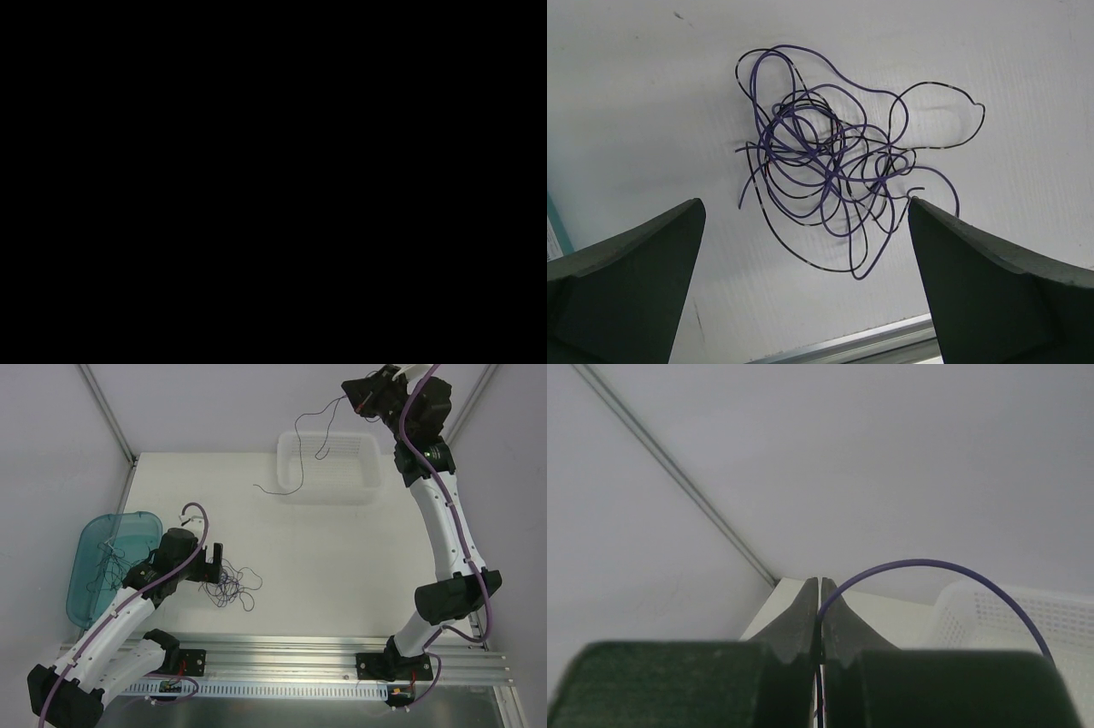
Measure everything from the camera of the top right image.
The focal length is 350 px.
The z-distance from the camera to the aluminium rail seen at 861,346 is 29.9 centimetres.
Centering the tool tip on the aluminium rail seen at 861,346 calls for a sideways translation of 5.6 centimetres right.
